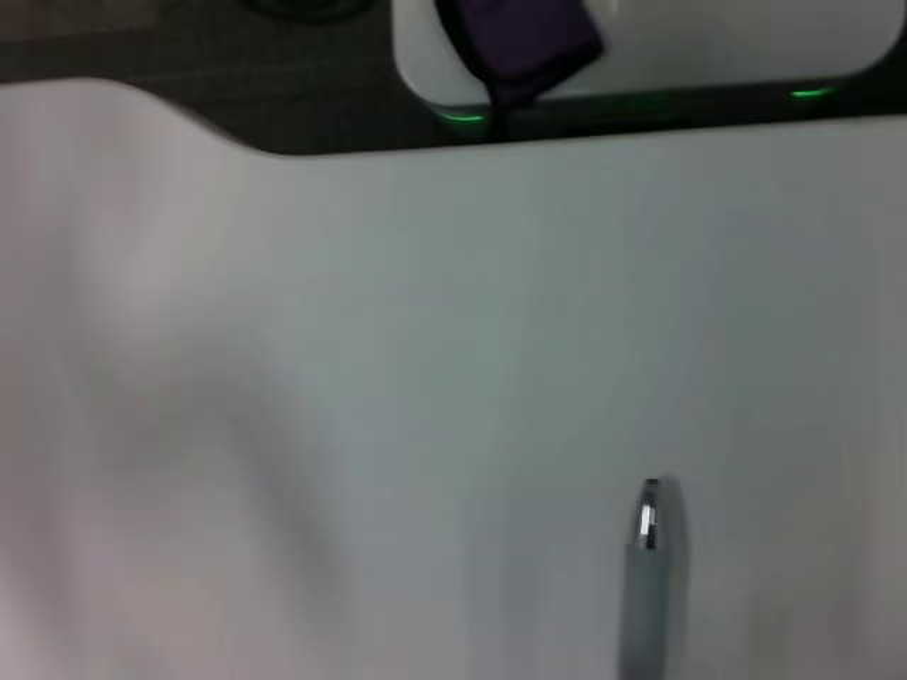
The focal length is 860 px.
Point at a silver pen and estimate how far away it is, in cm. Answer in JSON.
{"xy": [646, 565], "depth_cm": 22.6}
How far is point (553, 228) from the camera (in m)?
0.225
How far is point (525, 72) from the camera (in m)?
0.755
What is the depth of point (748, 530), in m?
0.225
